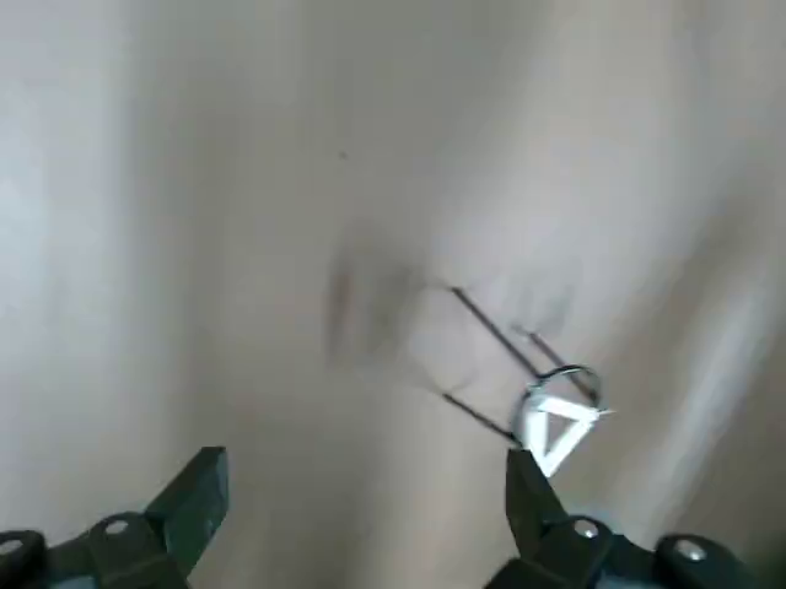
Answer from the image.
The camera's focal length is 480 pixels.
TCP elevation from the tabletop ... 24.4 centimetres.
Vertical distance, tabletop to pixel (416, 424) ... 0.0 centimetres.
